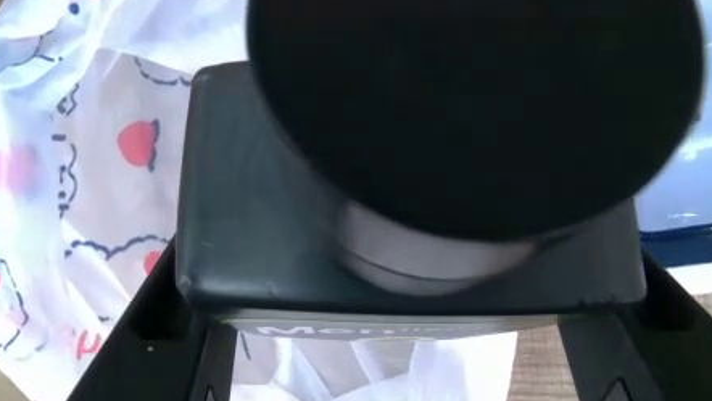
Question: Give me the range from the camera to point (42, 361). Report lengths in millimetres. Leave out the unit.
Answer: 251

Question: How far is point (290, 379) away from point (153, 108), in millimetres? Leave out the unit.
Answer: 171

Question: Find the distance between point (675, 345) and the camera. Report lengths in millimetres. Leave out the unit.
Answer: 81

Question: Let me know the depth of point (153, 108). Report lengths in millimetres. Leave out the unit.
Answer: 298

Question: Where along the depth axis is point (150, 82), counting from the camera, in millimetres? Leave out the unit.
Answer: 292

